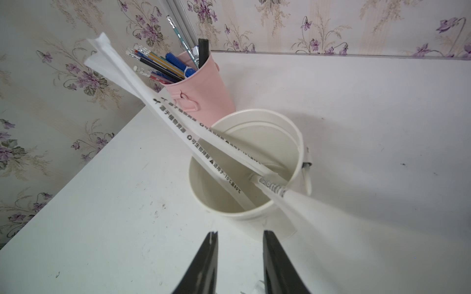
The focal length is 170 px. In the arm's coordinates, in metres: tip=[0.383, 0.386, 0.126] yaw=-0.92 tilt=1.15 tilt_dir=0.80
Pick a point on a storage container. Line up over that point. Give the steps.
Storage container: pixel (254, 219)
Going straight down, the gripper lands at: (272, 261)
Error right in the image ≈ 0.007 m (measured parallel to the ground, though from here the point appears left of the landing spot)
Error up in the image ≈ 0.014 m
Image right, in the arm's axes = (cos(yaw), sin(yaw)) = (cos(-0.92), sin(-0.92)) = (0.606, -0.796)
Image up, in the arm's axes = (-sin(yaw), cos(yaw)) = (0.796, 0.606)
Move = error right * image right + error up * image up = 0.007 * (0.606, -0.796) + 0.014 * (0.796, 0.606) = (0.015, 0.003) m
New position = tip + move = (0.383, 0.386) + (0.015, 0.003) = (0.398, 0.389) m
Length of the move = sqrt(0.015^2 + 0.003^2) = 0.015 m
Lined up to begin with (within 0.02 m)? 0.015 < 0.02, so yes
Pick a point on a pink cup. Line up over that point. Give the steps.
Pink cup: pixel (204, 96)
Going straight down, the gripper lands at: (272, 261)
Error right in the image ≈ -0.071 m
Error up in the image ≈ 0.200 m
Image right, in the arm's axes = (cos(yaw), sin(yaw)) = (cos(-0.92), sin(-0.92)) = (0.606, -0.796)
Image up, in the arm's axes = (-sin(yaw), cos(yaw)) = (0.796, 0.606)
Move = error right * image right + error up * image up = -0.071 * (0.606, -0.796) + 0.200 * (0.796, 0.606) = (0.116, 0.178) m
New position = tip + move = (0.383, 0.386) + (0.116, 0.178) = (0.499, 0.564) m
Length of the move = sqrt(0.116^2 + 0.178^2) = 0.212 m
Lined up to begin with (within 0.02 m)? 0.212 >= 0.02, so no
